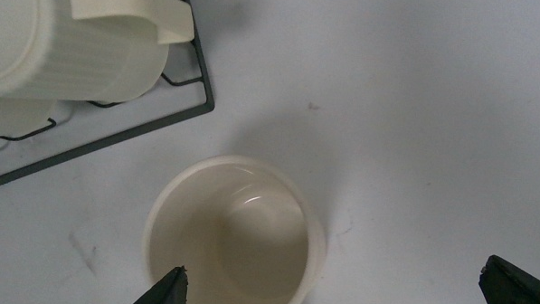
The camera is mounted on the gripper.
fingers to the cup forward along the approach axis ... 133 millimeters
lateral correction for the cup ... left: 50 millimeters
